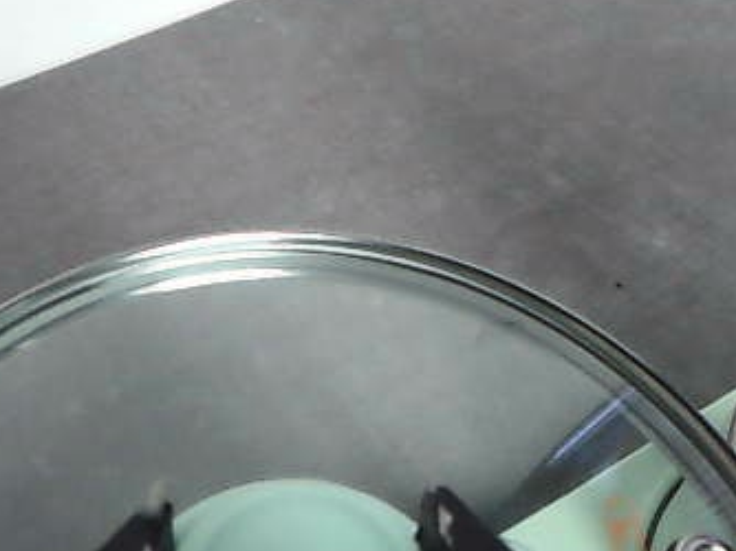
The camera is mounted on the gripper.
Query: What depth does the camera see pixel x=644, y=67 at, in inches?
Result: 23.9in, roughly.
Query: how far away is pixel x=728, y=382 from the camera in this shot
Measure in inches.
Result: It's roughly 19.0in from the lens.
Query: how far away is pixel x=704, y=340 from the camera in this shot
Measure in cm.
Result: Its depth is about 49.6cm.
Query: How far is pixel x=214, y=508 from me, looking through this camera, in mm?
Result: It's roughly 108mm from the lens.
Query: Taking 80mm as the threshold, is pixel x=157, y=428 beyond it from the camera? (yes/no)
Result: Yes
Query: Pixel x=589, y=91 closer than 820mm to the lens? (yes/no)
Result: Yes
